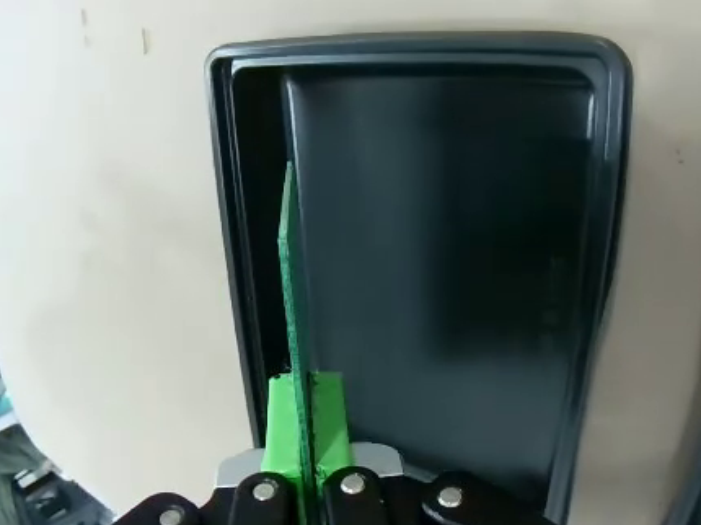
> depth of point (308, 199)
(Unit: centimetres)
22.6 centimeters.
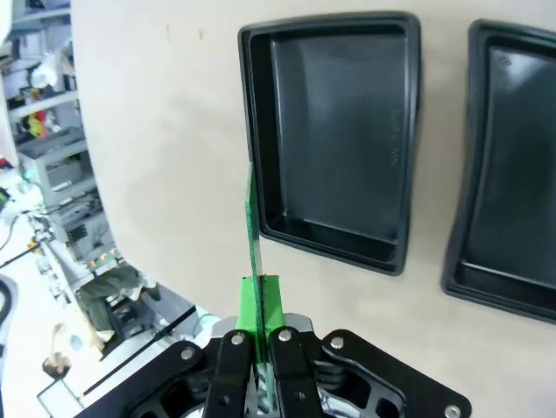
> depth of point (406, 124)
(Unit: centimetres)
18.3 centimeters.
